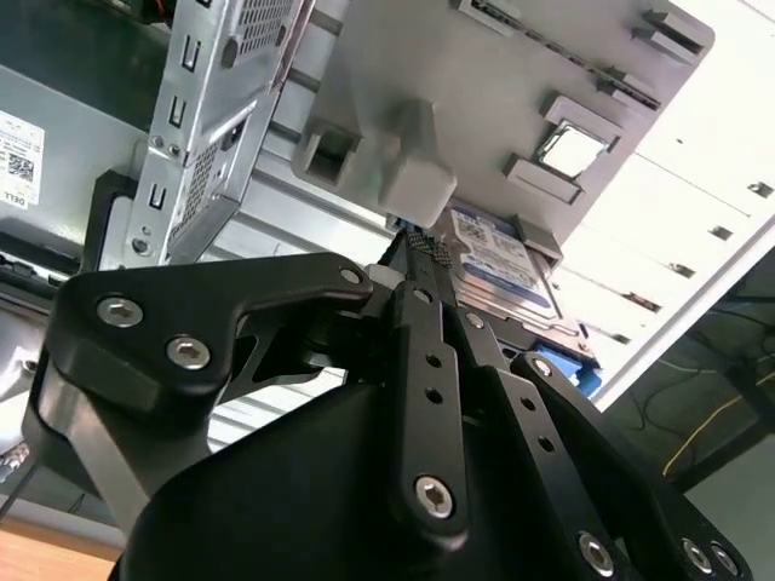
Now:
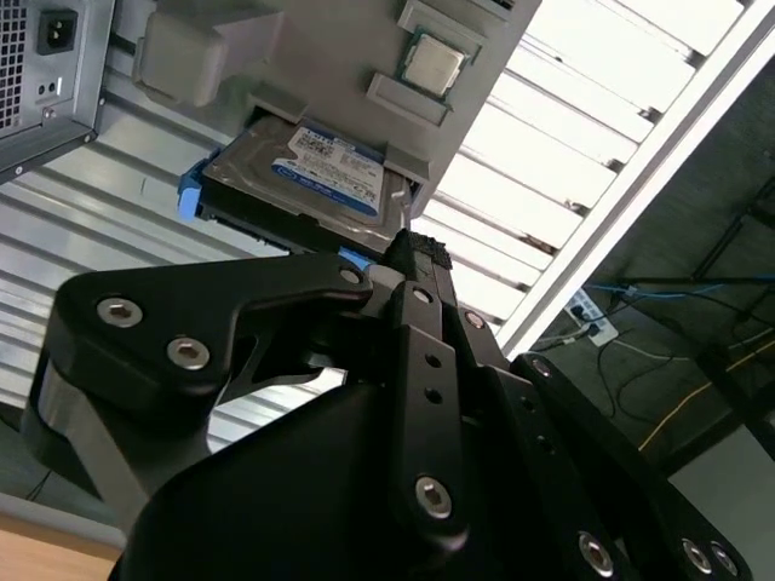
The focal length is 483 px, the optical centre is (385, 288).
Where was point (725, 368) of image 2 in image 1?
[756, 382]
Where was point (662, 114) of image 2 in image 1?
[771, 190]
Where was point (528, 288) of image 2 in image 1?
[627, 340]
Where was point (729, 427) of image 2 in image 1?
[756, 437]
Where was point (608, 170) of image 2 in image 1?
[713, 235]
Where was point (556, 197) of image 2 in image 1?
[661, 260]
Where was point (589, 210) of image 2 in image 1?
[692, 272]
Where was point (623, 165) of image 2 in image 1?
[728, 233]
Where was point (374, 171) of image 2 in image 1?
[520, 251]
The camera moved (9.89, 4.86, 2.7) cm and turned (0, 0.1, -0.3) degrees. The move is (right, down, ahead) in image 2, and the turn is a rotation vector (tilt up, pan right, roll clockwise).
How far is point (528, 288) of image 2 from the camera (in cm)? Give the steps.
Match in image 1: (627, 340)
Lens distortion: small
Corrected for the turn = (627, 340) rotated by (0, -0.1, 0.3) degrees = (626, 341)
Parallax in x = 626 - 528 = 98 px
Pixels from centre = 626 - 385 = 241 px
Depth = (focal length * move right - pixels from centre * move ahead) / parallax = (483 * 9.89 - 241 * 2.7) / 98 = (4776.87 - 650.7) / 98 = 4126.17 / 98 = 42.1 cm
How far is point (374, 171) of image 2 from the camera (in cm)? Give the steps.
Match in image 1: (520, 251)
Lens distortion: small
Corrected for the turn = (520, 251) rotated by (0, -0.1, 0.3) degrees = (519, 252)
Parallax in x = 519 - 374 = 145 px
Pixels from centre = 519 - 385 = 134 px
Depth = (focal length * move right - pixels from centre * move ahead) / parallax = (483 * 9.89 - 134 * 2.7) / 145 = (4776.87 - 361.8) / 145 = 4415.07 / 145 = 30.4 cm
